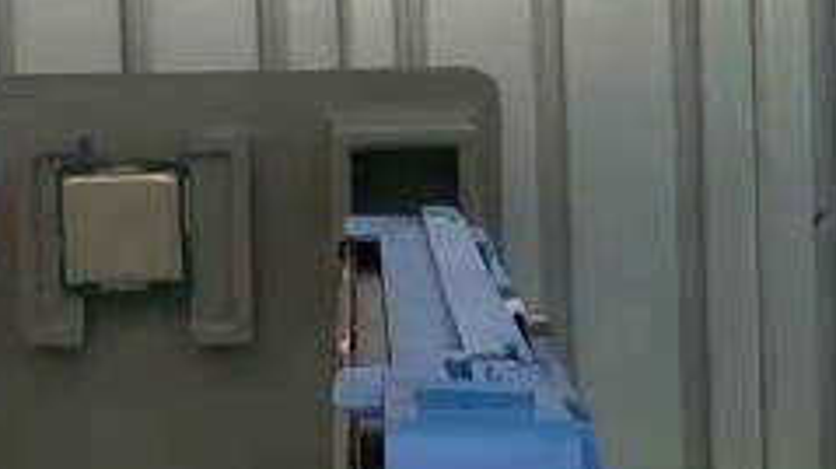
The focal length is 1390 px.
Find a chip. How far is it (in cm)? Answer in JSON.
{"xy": [120, 222], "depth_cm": 38.4}
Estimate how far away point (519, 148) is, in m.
0.403
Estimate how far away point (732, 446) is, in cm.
40.3
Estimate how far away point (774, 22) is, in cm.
40.3
